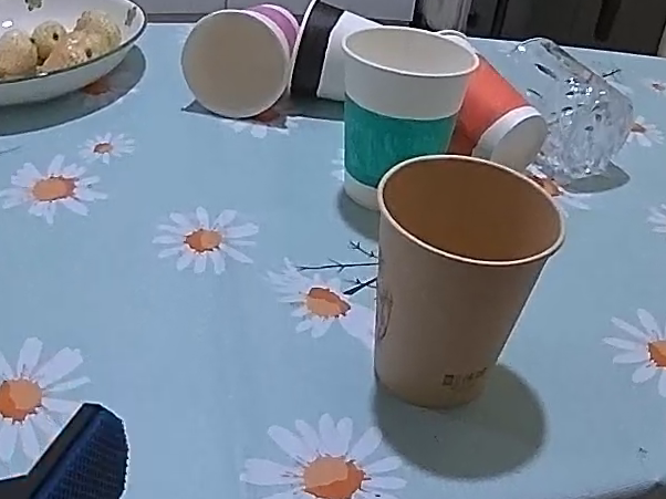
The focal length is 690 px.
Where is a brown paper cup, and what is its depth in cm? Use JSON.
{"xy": [457, 290], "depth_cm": 23.9}
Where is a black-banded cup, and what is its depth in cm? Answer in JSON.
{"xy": [321, 52], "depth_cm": 46.6}
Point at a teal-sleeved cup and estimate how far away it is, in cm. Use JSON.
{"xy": [407, 130], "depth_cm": 36.3}
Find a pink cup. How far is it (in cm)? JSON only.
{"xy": [241, 60], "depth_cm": 44.9}
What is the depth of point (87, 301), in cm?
29.9
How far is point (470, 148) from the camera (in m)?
0.427
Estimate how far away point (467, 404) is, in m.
0.289
